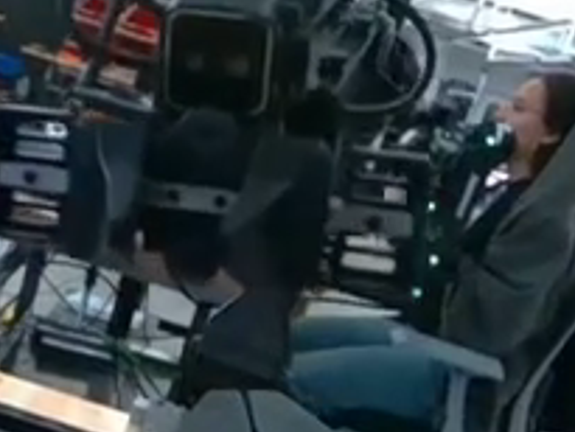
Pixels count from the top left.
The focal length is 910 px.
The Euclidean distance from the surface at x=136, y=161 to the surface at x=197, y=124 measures 3.5 centimeters.
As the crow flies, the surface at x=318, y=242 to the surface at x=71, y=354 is 244.3 centimeters.
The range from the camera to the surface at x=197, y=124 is 37.3 centimeters.
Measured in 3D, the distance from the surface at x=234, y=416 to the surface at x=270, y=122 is 29.9 centimeters.
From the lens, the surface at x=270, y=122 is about 38.9 centimeters away.
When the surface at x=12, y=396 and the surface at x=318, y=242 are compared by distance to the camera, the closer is the surface at x=318, y=242.
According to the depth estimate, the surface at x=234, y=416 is 9.6 centimeters from the camera.
